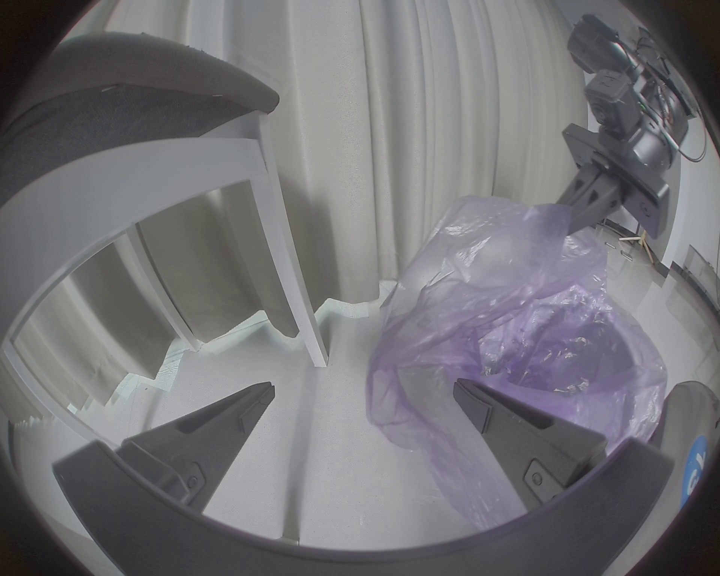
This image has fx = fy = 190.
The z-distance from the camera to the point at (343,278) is 48.0 cm.
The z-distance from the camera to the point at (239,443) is 6.0 cm.
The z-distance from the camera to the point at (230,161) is 11.7 cm.
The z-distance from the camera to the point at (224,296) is 41.8 cm.
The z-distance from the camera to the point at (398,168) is 39.9 cm.
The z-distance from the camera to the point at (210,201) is 32.3 cm.
